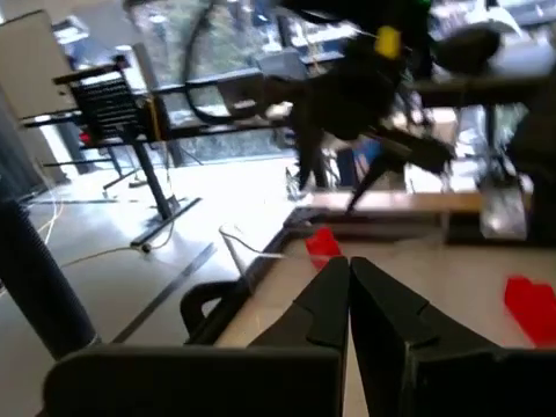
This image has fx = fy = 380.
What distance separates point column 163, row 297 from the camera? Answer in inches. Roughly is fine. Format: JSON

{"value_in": 81}

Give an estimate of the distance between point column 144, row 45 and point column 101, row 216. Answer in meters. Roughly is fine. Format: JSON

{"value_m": 1.54}

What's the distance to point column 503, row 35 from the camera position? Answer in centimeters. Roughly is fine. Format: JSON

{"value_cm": 75}

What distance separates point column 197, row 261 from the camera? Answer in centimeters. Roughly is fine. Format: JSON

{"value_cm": 232}

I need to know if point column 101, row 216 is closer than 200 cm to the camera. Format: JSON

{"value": false}

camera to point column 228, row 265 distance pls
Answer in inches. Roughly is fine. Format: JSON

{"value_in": 86}

